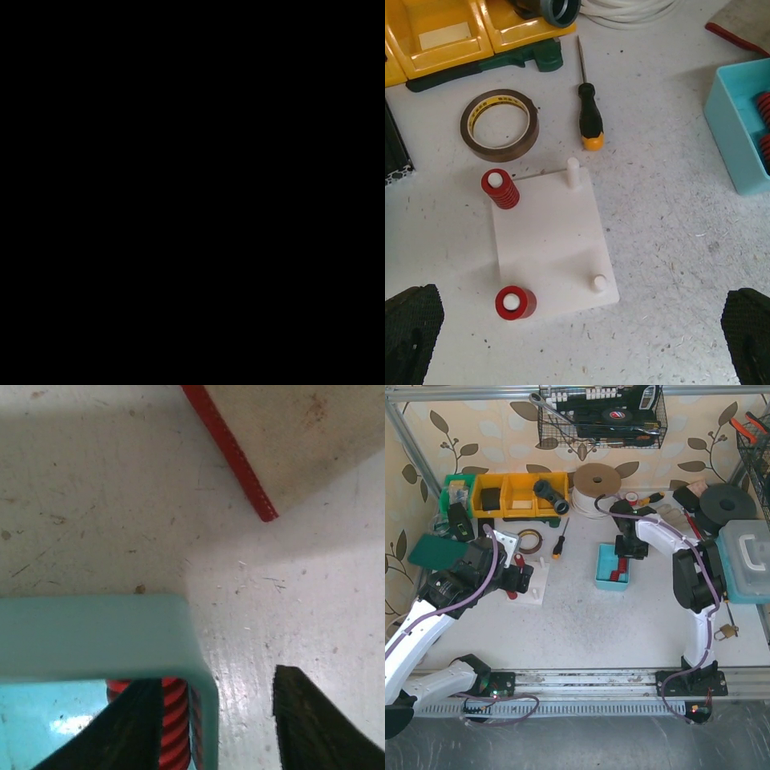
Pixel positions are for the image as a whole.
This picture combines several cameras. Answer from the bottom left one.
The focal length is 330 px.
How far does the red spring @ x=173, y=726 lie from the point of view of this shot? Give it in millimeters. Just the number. 110
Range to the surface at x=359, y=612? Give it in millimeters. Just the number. 135
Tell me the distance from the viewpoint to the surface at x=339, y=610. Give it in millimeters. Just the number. 135
